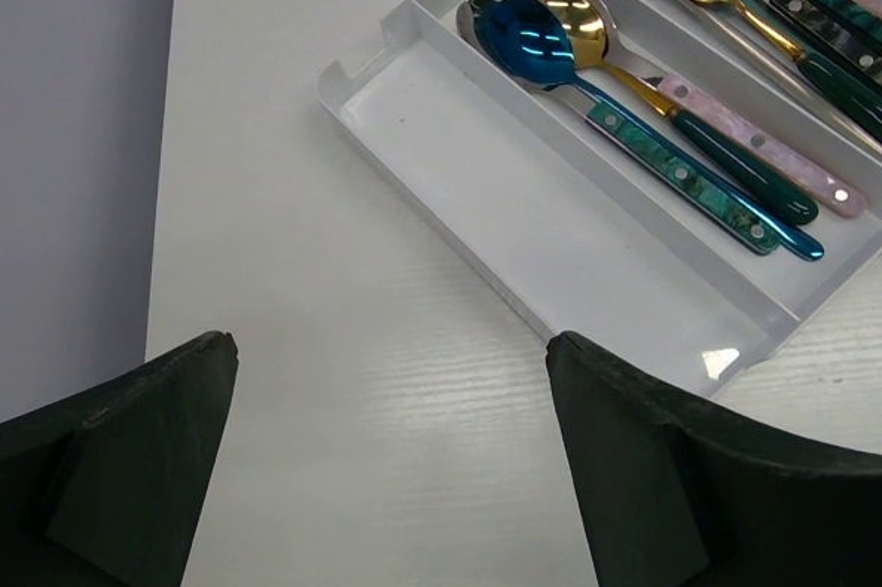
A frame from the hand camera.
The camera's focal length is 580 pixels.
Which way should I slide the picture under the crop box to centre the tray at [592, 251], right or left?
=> Left.
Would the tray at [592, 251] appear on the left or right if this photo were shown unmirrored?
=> Right.
